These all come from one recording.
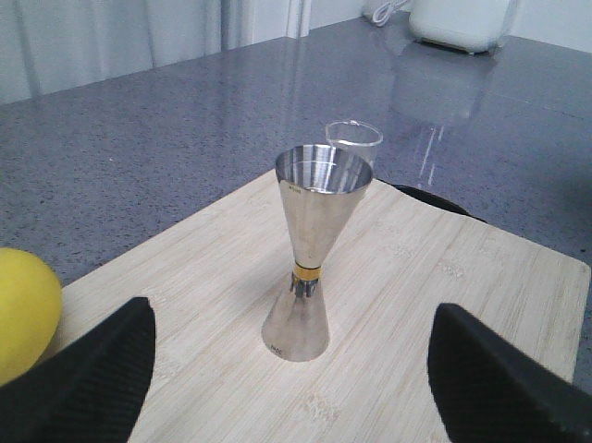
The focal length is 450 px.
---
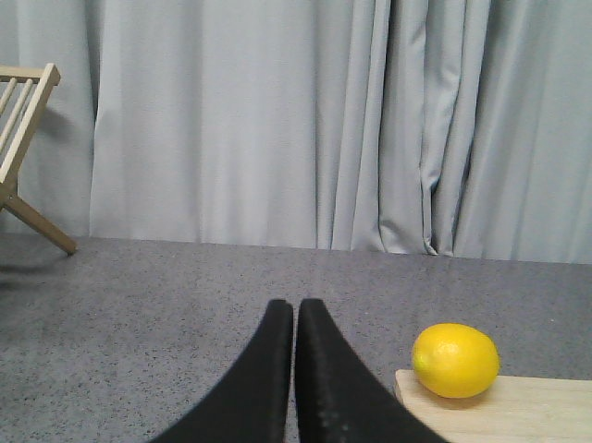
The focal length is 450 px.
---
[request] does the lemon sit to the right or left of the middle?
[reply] right
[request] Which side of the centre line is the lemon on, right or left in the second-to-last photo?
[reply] left
